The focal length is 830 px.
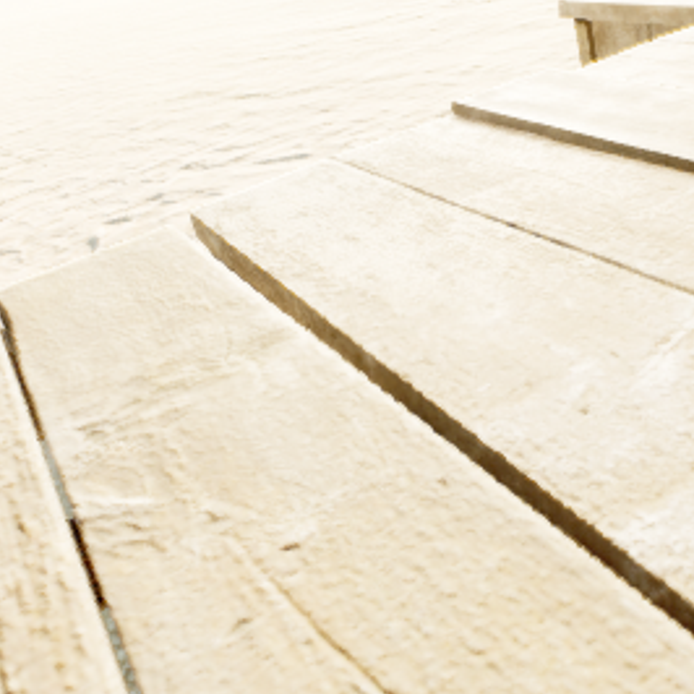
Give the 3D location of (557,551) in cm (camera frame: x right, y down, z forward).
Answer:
(13, 12, 51)

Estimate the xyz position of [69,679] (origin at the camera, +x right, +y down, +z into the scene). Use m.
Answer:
(-0.15, 0.18, 0.54)

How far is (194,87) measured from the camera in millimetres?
4361

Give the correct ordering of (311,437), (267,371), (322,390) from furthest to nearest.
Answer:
(267,371), (322,390), (311,437)

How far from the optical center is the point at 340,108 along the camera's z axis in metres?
3.33

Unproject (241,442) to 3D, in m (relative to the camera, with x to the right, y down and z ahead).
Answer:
(-0.08, 0.07, 0.71)

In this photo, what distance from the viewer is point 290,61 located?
447 centimetres

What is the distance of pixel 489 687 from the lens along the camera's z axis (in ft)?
1.49

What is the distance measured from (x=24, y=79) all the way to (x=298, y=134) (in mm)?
3445

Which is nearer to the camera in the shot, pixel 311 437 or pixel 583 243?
pixel 311 437

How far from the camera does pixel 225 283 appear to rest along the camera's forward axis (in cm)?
99

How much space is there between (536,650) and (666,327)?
312 millimetres

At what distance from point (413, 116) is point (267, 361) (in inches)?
93.3

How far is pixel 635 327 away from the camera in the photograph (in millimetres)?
677

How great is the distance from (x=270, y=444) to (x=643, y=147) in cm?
61

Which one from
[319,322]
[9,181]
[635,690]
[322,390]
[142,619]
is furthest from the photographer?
[9,181]

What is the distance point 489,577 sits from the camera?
1.68 ft

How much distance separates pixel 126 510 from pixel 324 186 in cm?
62

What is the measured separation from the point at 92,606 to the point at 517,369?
0.33m

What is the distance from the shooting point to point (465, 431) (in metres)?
0.64

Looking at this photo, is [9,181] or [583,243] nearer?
[583,243]

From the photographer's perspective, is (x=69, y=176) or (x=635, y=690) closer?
(x=635, y=690)

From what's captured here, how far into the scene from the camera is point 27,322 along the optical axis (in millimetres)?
1049
